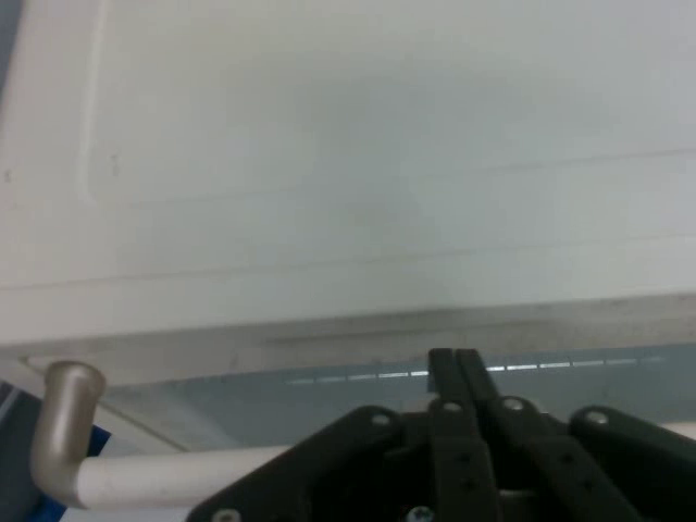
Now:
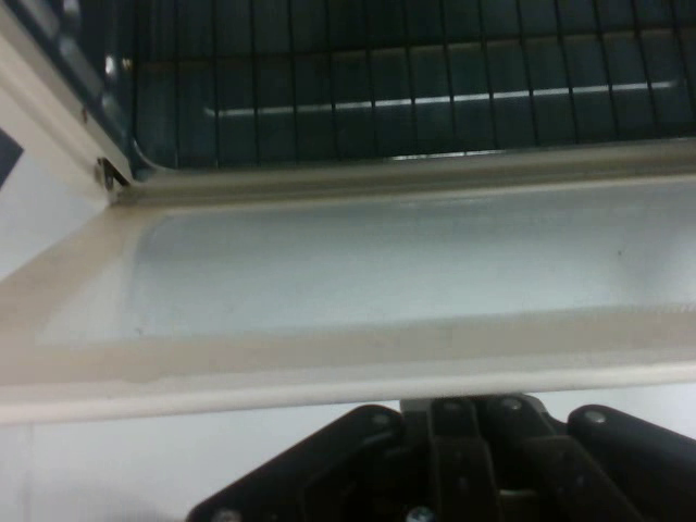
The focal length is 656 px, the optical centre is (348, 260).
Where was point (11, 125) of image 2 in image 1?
[145, 447]
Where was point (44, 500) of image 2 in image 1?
out of view
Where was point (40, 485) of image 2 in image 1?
out of view
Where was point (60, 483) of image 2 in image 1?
out of view
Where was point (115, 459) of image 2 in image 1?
out of view
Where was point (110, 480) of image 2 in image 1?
out of view
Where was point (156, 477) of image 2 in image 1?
out of view
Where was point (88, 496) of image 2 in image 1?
out of view
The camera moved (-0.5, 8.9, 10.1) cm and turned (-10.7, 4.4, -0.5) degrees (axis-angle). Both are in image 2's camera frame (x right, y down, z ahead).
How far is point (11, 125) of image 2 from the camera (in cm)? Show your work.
Same point in image 1: (145, 447)
Lens distortion: small
Corrected for the turn = (145, 447) rotated by (10.7, -4.4, 0.5) degrees = (95, 321)
Disparity in y = 321 - 125 = 196 px
Pixels from centre = 321 - 260 = 61 px
Depth = (focal length · move down - pixels from centre · move ahead) / disparity = (656 · 8.9 - 61 · 10.1) / 196 = (5838.4 - 616.1) / 196 = 5222.3 / 196 = 26.6 cm
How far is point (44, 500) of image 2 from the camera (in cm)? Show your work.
Same point in image 1: out of view, so can't triangulate
Depth ≈ 33.6 cm
